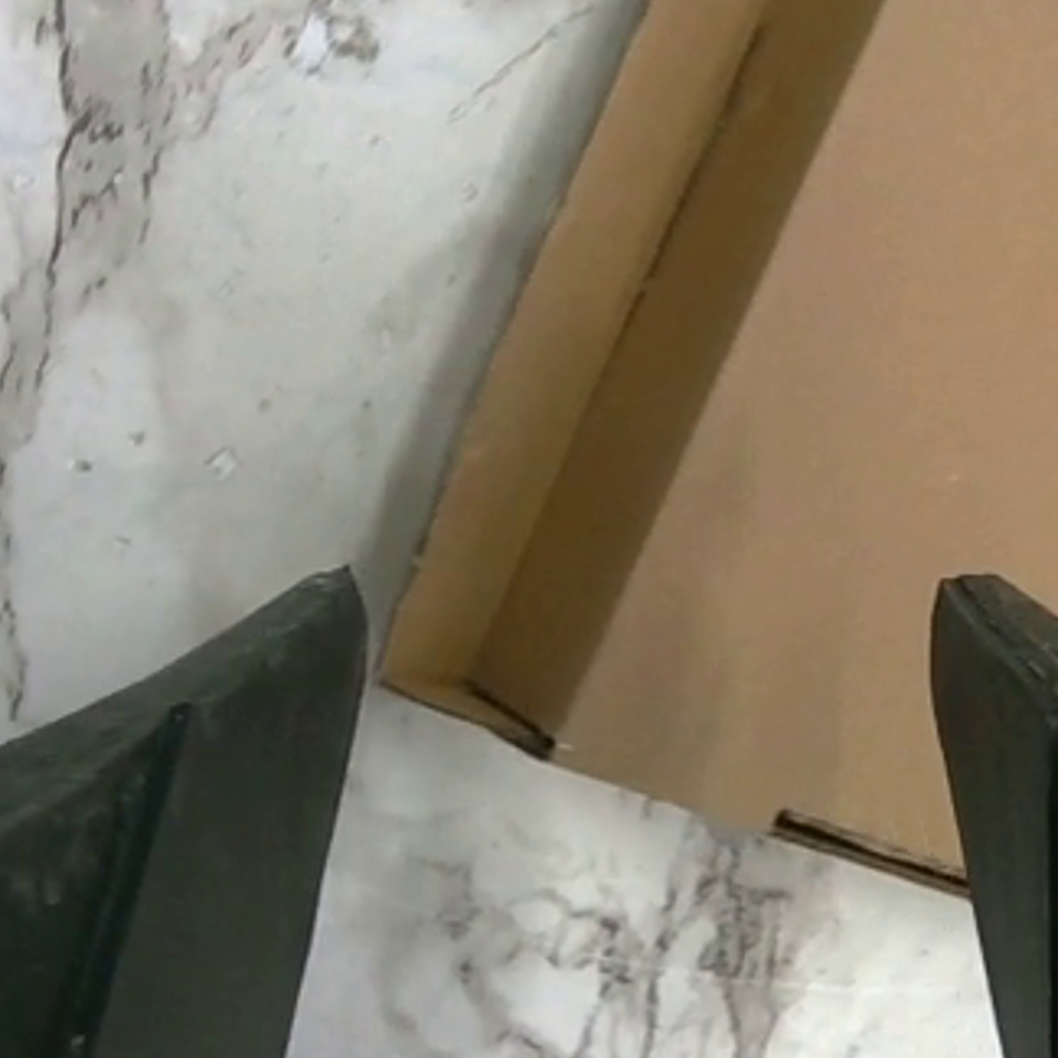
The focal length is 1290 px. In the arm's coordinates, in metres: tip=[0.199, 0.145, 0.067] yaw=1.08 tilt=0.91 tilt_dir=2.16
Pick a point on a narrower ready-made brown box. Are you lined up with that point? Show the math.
Narrower ready-made brown box: at (955, 246)
Where the gripper would land if it went straight down: (481, 534)
Error right in the image ~ 0.065 m
Error up in the image ~ 0.043 m
Image right, in the arm's axes = (cos(yaw), sin(yaw)) = (cos(1.08), sin(1.08)) = (0.471, 0.882)
Image up, in the arm's axes = (-sin(yaw), cos(yaw)) = (-0.882, 0.471)
Move = error right * image right + error up * image up = 0.065 * (0.471, 0.882) + 0.043 * (-0.882, 0.471) = (-0.007, 0.078) m
Goal = tip + move = (0.199, 0.145) + (-0.007, 0.078) = (0.192, 0.223) m
Distance to move = sqrt((-0.007)**2 + 0.078**2) = 0.078 m
Lined up (within 0.02 m)? 0.078 >= 0.02, so no
